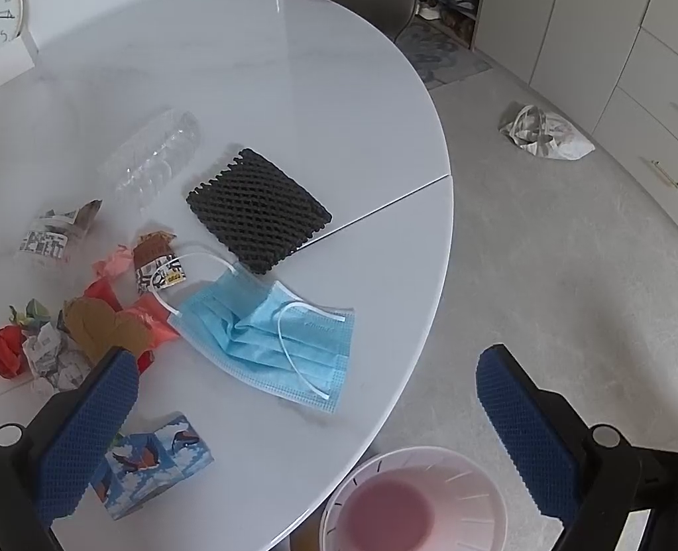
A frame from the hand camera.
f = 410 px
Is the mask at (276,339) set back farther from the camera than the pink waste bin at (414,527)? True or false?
false

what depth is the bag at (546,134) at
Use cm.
approximately 146.6 centimeters

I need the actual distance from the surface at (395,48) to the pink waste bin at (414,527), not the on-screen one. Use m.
approximately 0.813 meters

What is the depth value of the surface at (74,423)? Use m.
approximately 0.072 meters

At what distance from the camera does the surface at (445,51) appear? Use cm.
approximately 186.2 centimeters

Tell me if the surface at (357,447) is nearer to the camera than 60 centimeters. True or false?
true

